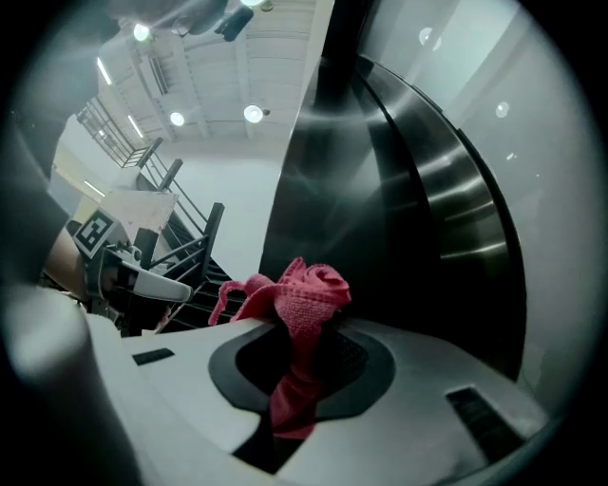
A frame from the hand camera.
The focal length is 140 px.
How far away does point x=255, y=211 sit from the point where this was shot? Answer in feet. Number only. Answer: 11.2
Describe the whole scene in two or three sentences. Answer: A pale gripper with a dark central part fills the bottom of a round fisheye view, with a crumpled reddish cloth at its middle. Behind it stands a dark surface with a shiny metallic band on the right. On the left are a black-and-white square marker, a staircase with dark railings, and a white ceiling with bright lights.
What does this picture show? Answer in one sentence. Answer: A fisheye view from a gripper shows a bunched pink-red cloth at the gripper's dark central opening, with a dark, shiny panel behind it and a room with a staircase to the left.
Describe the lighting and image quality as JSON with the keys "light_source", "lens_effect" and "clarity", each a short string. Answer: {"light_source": "bright ceiling lights", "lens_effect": "strong fisheye distortion with dark corners", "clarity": "somewhat soft and hazy, with blur near the edges"}
